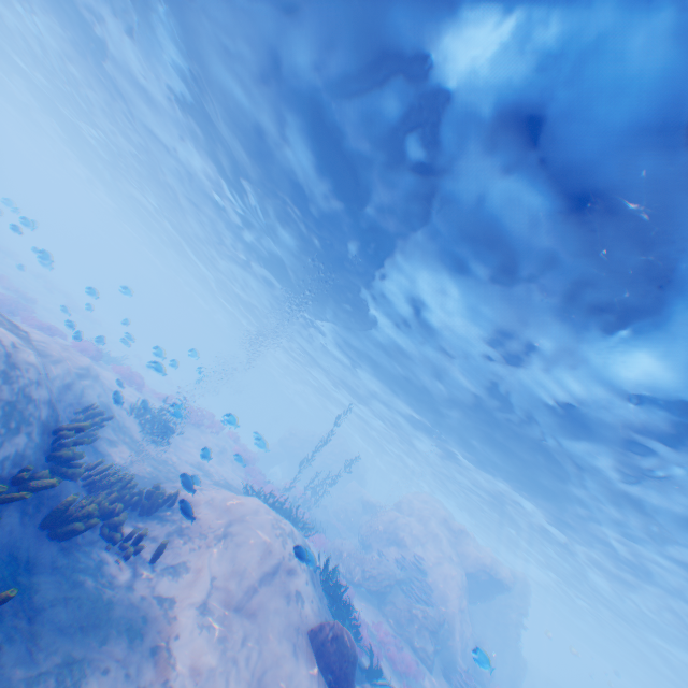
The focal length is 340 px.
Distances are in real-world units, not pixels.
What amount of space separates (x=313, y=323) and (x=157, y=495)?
18.5m

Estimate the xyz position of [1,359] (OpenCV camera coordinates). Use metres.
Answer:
(-5.77, 0.26, 5.79)

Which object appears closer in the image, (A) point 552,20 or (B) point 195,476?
(A) point 552,20

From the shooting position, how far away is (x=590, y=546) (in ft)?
72.0

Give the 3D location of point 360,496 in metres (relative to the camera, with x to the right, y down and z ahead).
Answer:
(1.79, 16.32, 36.91)

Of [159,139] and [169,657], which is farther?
[159,139]

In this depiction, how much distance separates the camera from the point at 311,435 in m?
43.6

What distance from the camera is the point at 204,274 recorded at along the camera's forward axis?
41.3 metres

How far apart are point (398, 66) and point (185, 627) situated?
1263 cm

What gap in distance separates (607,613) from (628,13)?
44228 mm

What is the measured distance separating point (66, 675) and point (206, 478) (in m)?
11.0

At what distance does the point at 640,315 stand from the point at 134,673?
12297 mm

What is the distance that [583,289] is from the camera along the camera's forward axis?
29.1 feet

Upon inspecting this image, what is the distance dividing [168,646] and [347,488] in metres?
36.6

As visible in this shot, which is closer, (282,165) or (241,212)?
(282,165)

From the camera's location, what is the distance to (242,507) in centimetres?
1091

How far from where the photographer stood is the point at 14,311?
17938 millimetres

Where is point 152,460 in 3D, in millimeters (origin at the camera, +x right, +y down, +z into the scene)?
(-6981, 4244, 12516)

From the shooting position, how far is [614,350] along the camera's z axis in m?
9.62

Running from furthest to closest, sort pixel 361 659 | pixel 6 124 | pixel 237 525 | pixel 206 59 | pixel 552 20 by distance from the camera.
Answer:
pixel 6 124, pixel 206 59, pixel 361 659, pixel 237 525, pixel 552 20

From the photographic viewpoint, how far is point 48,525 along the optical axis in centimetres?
605

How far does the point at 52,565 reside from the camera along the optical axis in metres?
5.80

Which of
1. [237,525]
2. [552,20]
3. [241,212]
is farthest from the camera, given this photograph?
[241,212]
